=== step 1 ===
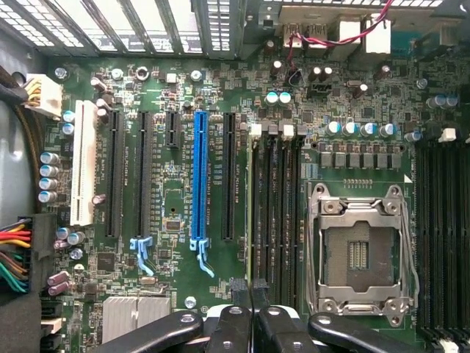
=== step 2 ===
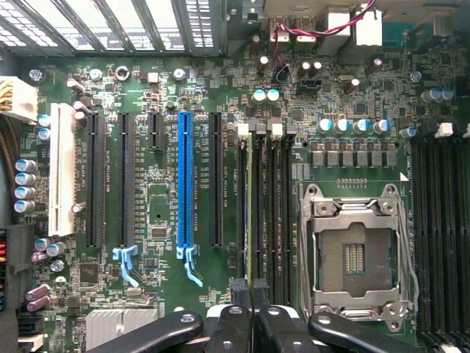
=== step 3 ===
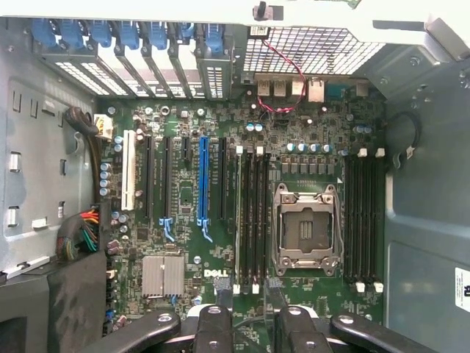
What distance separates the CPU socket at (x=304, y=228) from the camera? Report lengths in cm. ~32.4 centimeters.
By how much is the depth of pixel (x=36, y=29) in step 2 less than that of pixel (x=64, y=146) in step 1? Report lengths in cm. 3.6 centimeters.
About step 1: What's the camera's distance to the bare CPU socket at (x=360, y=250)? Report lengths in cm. ~20.9 centimeters.
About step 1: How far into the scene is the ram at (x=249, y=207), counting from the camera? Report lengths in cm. ~20.4 centimeters.
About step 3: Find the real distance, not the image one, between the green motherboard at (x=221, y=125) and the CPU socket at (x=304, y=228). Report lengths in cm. ~14.9 centimeters.
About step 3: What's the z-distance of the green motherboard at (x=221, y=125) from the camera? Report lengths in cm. ~32.7 centimeters.
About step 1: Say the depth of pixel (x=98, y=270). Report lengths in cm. ~20.6 centimeters.
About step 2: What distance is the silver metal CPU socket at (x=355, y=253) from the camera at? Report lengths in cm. ~19.9 centimeters.
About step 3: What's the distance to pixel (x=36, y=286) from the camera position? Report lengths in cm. ~19.7 centimeters.
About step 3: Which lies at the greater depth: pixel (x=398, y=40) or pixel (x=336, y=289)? Pixel (x=336, y=289).
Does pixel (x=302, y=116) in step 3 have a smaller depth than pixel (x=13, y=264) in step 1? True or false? False.
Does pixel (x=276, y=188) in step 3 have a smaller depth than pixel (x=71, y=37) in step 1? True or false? False.
